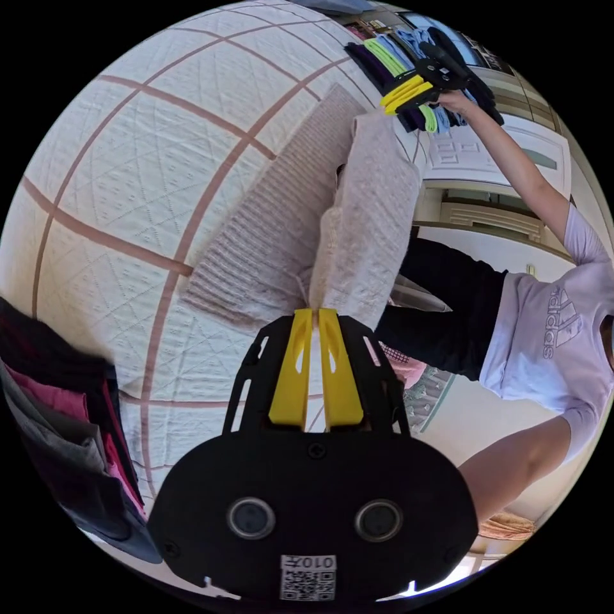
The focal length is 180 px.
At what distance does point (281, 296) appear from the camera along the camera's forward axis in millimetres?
237

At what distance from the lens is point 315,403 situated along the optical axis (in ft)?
1.171

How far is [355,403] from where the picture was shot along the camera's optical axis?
0.221 ft

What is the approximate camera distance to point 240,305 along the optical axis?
8.28 inches

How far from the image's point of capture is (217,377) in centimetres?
21.5

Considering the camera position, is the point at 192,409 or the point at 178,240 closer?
the point at 178,240

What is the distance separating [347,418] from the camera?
2.47 inches

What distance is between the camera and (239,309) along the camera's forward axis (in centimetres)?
21.2

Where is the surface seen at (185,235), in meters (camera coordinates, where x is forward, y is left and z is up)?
(0.147, 0.126, 0.080)

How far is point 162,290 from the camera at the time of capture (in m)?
0.148

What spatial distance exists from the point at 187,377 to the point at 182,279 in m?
0.119

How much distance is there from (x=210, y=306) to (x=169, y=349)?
0.231 ft

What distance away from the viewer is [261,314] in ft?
0.763

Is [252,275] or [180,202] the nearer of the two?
[180,202]

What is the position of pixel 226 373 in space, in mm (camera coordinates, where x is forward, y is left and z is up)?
(222, 113, -81)

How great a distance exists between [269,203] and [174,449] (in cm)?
38.5

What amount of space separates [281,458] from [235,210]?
21.0 cm

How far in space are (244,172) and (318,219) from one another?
114 mm

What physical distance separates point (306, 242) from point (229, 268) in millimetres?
106

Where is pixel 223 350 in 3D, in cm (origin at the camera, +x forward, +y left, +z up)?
(21.2, 10.9, -4.7)

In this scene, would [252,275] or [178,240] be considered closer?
[178,240]
